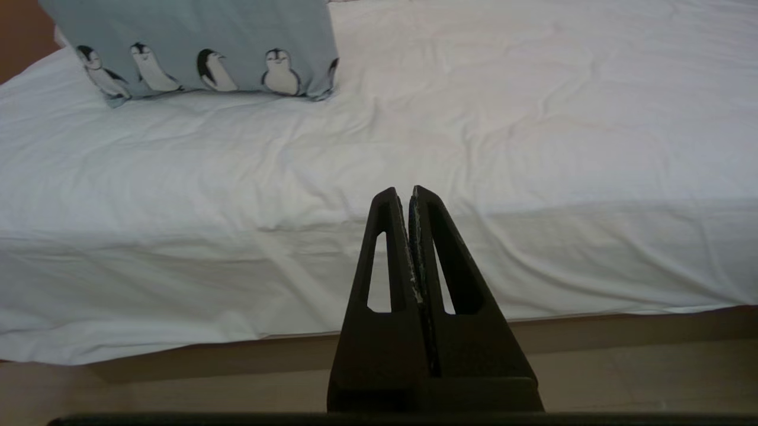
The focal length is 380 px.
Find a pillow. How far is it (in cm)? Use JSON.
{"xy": [196, 35], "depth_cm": 61.9}
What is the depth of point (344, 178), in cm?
55.1
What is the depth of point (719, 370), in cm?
87.3
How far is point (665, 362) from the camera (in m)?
0.89
